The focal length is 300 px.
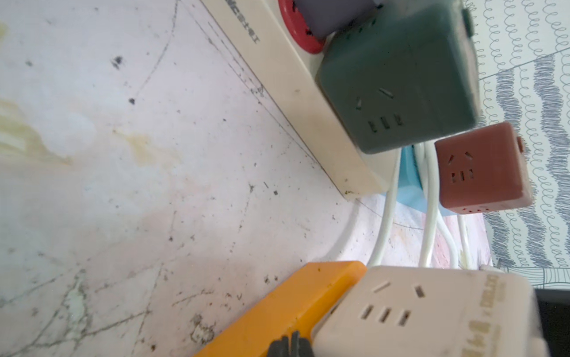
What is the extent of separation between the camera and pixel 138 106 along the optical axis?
0.115 metres

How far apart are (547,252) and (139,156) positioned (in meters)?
0.719

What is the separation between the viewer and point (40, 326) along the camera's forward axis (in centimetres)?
8.4

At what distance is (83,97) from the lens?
102mm

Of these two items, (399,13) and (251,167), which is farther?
(251,167)

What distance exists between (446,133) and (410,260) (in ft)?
0.563

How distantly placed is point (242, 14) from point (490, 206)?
228 millimetres

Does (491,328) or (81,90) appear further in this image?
(81,90)

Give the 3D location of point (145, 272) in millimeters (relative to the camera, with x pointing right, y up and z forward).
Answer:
(-50, -32, 106)

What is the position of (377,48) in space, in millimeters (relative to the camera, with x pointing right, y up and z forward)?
(39, 50, 125)

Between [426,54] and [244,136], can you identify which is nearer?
[426,54]

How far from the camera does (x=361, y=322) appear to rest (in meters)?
0.097

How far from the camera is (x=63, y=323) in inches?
3.44

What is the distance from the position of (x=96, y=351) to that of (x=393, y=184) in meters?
0.179

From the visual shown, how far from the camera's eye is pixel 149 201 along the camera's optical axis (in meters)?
0.112

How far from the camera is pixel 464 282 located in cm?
9.6

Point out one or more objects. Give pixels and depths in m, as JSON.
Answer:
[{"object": "cream cube plug", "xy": [420, 345], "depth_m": 0.080}]

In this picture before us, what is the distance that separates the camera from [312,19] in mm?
148
